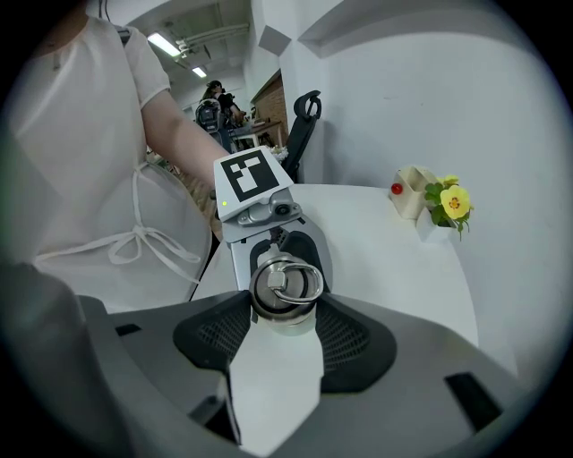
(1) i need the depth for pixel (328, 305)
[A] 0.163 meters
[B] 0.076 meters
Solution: [B] 0.076 meters
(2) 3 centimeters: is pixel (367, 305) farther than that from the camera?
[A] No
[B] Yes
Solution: [B] Yes
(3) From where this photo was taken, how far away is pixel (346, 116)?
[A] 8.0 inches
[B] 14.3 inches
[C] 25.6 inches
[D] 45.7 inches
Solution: [C] 25.6 inches
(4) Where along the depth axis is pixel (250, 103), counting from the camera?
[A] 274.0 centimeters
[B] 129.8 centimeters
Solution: [A] 274.0 centimeters
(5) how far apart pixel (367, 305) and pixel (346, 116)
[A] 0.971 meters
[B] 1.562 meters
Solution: [A] 0.971 meters
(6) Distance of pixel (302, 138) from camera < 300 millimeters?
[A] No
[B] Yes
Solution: [A] No
